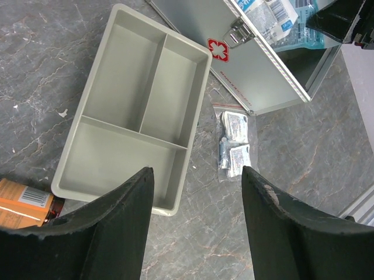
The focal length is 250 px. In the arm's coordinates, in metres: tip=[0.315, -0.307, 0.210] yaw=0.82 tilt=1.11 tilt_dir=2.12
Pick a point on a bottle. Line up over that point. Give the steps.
Bottle: pixel (7, 201)
Spot straight below the gripper: (125, 177)
Gap right in the picture ≈ -0.113 m
Gap up in the picture ≈ -0.022 m
Picture right, in the arm's axes = (cos(yaw), sin(yaw)) = (cos(0.82), sin(0.82)) = (0.682, 0.731)
Picture up, in the arm's axes = (-sin(yaw), cos(yaw)) = (-0.731, 0.682)
Move = gap right × picture right + gap up × picture up = -0.113 × (0.682, 0.731) + (-0.022) × (-0.731, 0.682) = (-0.061, -0.098) m
Target = tip + move = (0.315, -0.307) + (-0.061, -0.098) = (0.254, -0.405) m
Distance to move = √((-0.061)² + (-0.098)²) = 0.115 m
Lined up before the move (within 0.02 m)? 0.115 ≥ 0.02, so no
